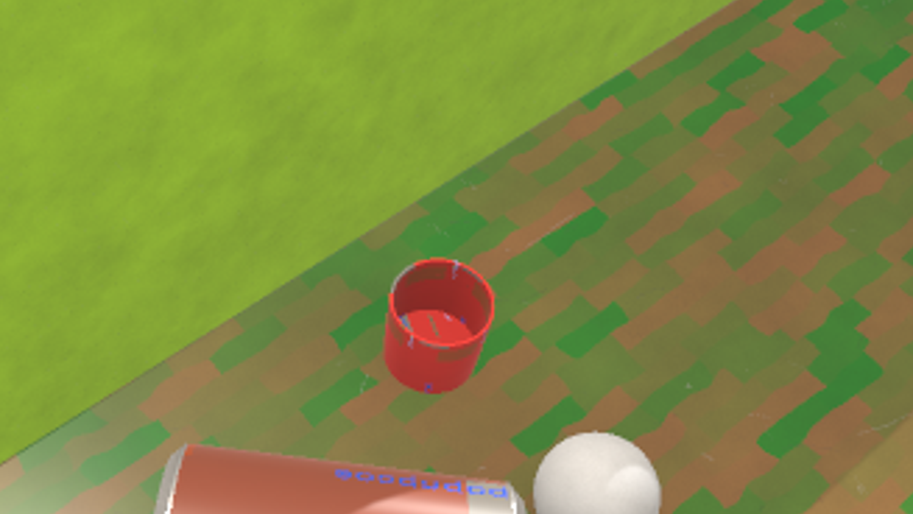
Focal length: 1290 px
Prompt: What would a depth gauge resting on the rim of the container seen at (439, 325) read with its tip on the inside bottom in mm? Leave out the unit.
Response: 31

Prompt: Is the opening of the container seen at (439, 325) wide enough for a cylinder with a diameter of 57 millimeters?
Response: No

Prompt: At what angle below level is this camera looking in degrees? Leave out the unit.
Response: 53

